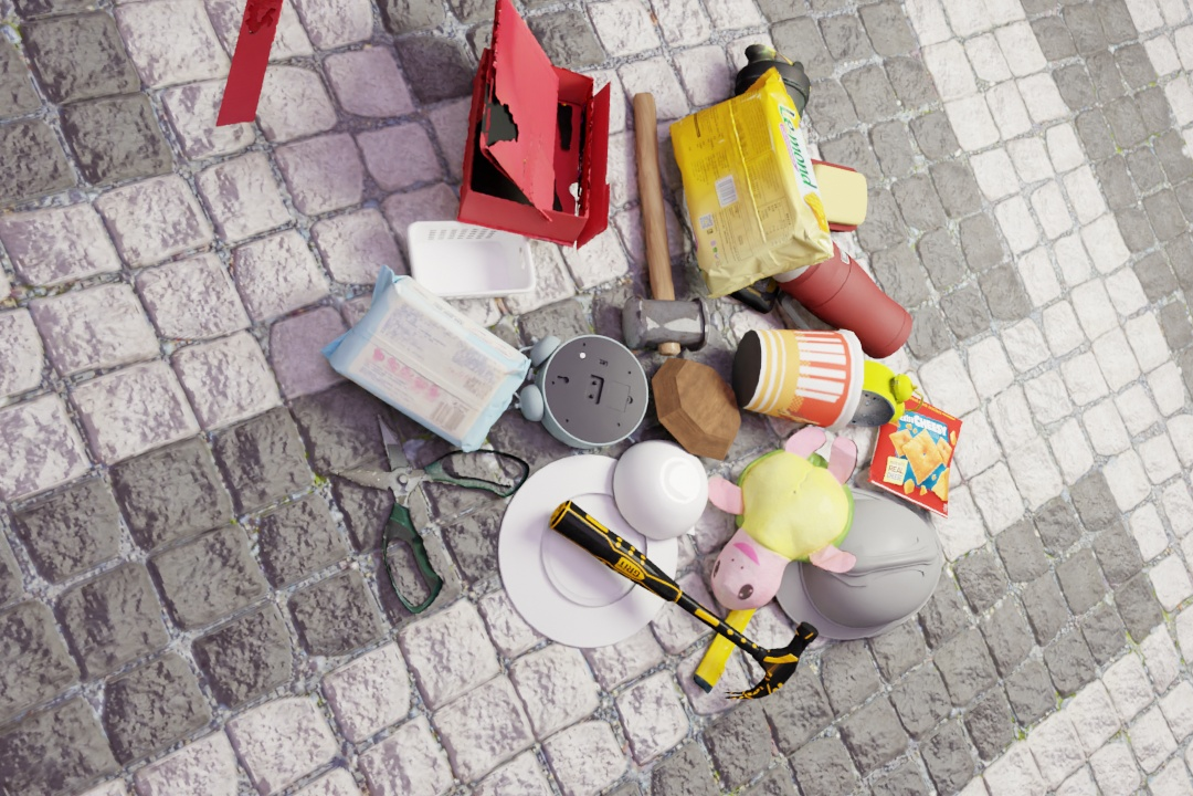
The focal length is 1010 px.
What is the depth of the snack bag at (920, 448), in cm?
131.7
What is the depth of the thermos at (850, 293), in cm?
126.0
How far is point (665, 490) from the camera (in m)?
1.102
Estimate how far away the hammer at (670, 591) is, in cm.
109.3
